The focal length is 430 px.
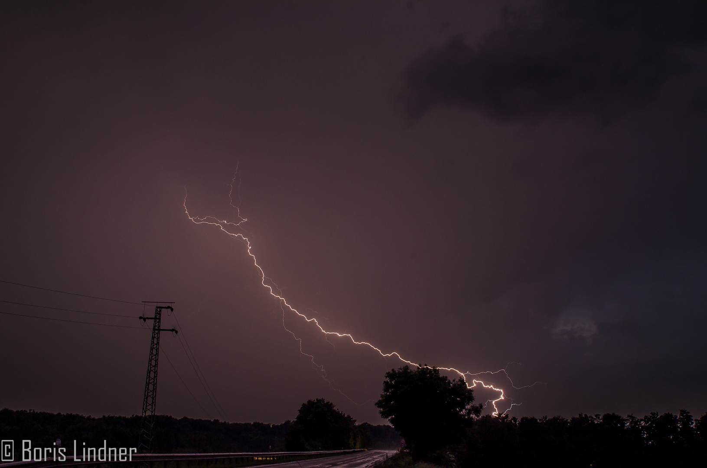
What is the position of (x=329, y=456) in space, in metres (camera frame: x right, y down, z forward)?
(-2.99, 27.90, 54.00)

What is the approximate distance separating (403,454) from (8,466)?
46.7 meters

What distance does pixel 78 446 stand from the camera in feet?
48.9

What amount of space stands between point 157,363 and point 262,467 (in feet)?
51.1

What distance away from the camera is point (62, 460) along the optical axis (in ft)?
39.1

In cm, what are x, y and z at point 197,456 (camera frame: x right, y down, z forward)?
(-747, 1071, 2069)

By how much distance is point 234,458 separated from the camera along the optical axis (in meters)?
27.6

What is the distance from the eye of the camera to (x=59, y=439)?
13.3 m

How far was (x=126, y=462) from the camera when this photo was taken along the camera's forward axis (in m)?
15.3

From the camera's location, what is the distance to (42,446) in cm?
1430

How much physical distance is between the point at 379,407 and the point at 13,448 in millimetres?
31017

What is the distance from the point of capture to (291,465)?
25594mm

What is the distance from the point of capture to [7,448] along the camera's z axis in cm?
1434

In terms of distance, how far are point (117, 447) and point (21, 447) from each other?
135 inches

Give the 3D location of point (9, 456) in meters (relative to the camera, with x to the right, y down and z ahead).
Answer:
(-10.97, 7.10, 13.74)

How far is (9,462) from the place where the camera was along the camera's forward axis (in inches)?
432
